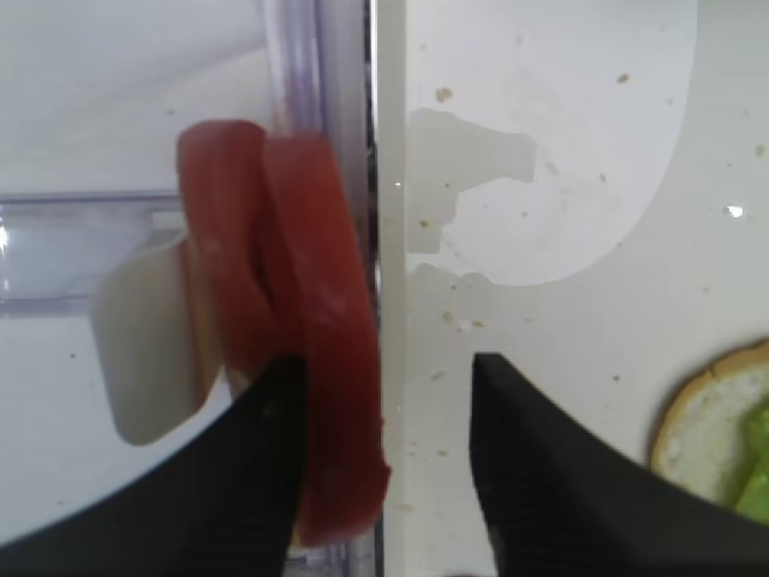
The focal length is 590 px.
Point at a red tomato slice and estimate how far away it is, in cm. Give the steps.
Location: (268, 215)
Edges: (242, 121), (353, 534)
Size in the image = √((353 − 242)² + (534 − 121)²) = 428 px
Real size ≈ 8.4 cm
Distance = focal length × real size / size in the image = 590 × 8.4 / 428 = 11.6 cm
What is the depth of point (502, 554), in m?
0.10
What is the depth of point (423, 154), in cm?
15.2
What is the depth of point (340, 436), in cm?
11.0
